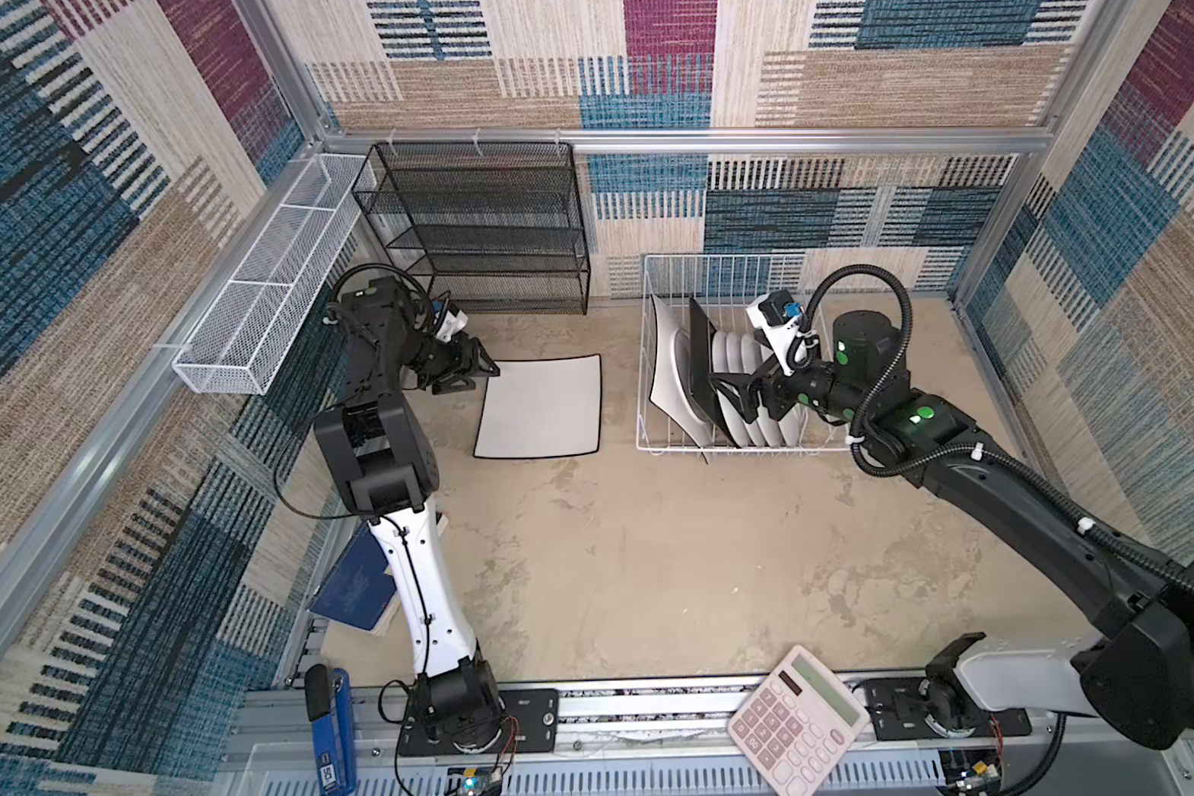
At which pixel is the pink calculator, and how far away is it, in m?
(799, 725), 0.724 m
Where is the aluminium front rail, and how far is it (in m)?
(649, 738), 0.739 m
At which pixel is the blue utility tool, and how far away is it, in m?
(328, 691), 0.744 m
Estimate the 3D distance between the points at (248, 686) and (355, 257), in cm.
69.4
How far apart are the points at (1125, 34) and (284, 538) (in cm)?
141.7
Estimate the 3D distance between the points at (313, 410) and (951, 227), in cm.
120.4
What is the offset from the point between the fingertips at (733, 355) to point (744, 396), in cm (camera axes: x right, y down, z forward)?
0.2, 4.6, -9.3
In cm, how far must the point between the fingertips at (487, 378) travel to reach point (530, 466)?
16.7
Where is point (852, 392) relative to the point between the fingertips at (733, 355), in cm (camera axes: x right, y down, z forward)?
11.1, 3.9, -13.8
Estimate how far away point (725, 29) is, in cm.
83.8
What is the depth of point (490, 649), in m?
0.810
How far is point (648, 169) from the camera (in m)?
1.030
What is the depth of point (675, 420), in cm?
84.9
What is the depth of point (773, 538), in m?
0.902
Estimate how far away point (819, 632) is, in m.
0.820
